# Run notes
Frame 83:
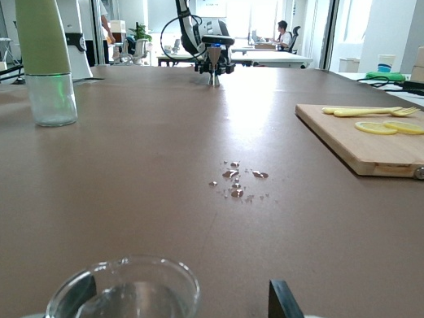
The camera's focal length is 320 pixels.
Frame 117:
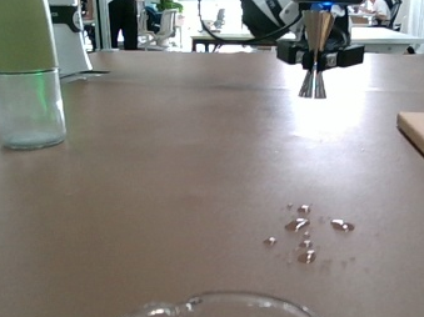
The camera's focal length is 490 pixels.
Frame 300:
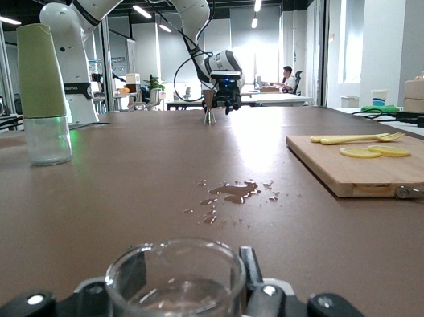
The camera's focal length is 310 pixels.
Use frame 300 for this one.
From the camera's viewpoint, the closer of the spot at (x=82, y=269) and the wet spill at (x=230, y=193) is the spot at (x=82, y=269).
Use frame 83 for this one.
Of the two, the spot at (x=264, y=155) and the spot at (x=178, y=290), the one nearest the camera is the spot at (x=178, y=290).
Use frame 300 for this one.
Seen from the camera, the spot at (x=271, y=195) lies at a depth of 36.1 cm.
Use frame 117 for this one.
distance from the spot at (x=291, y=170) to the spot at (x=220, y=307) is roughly 24.9 cm
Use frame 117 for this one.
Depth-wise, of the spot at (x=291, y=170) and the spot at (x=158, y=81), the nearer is the spot at (x=291, y=170).
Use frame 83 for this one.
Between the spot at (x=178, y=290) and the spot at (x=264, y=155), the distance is 26.4 cm.
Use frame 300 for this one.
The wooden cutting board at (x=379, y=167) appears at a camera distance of 39.1 cm.
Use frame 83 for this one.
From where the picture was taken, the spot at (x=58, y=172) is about 34.7 cm away.
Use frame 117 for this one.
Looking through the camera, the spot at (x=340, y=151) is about 52.5 cm away.
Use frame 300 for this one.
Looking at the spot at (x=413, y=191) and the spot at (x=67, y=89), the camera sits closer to the spot at (x=413, y=191).
